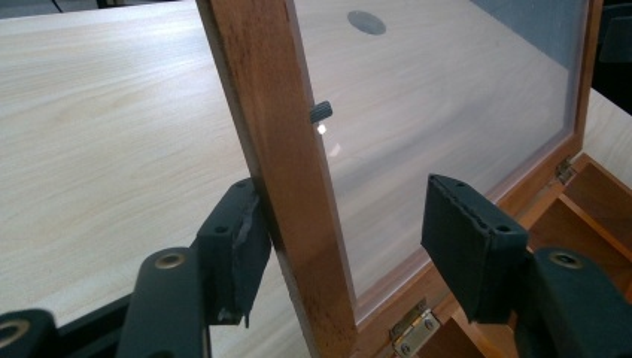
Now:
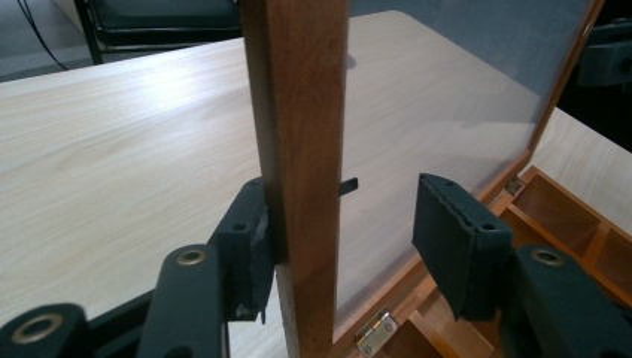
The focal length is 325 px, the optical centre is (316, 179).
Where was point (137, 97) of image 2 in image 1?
[147, 48]
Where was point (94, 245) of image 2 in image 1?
[95, 208]
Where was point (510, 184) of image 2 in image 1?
[561, 170]
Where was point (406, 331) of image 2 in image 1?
[448, 332]
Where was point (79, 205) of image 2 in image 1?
[79, 162]
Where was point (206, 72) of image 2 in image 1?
hidden
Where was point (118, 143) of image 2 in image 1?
[125, 97]
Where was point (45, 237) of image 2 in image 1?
[40, 196]
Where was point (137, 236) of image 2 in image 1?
[143, 201]
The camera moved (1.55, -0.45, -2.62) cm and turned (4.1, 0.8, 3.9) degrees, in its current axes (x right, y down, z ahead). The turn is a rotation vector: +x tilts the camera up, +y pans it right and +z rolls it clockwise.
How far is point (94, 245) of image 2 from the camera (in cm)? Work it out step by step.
Match in image 1: (95, 208)
Lens distortion: small
Without the rotation = (95, 208) rotated by (-4.1, -0.8, -3.9) degrees = (89, 248)
Parallax in x = 89 - 94 = -5 px, too small to triangulate
Estimated depth ~ 20.4 cm
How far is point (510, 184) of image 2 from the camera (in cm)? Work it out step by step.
Match in image 1: (561, 170)
Lens distortion: small
Without the rotation = (561, 170) rotated by (-4.1, -0.8, -3.9) degrees = (553, 177)
Parallax in x = 553 - 510 = 43 px
Pixels from centre = 553 - 316 = 237 px
Depth = (focal length * move right - pixels from centre * move ahead) / parallax = (325 * 1.55 - 237 * (-2.62)) / 43 = (503.75 - (-620.94)) / 43 = 1124.69 / 43 = 26.2 cm
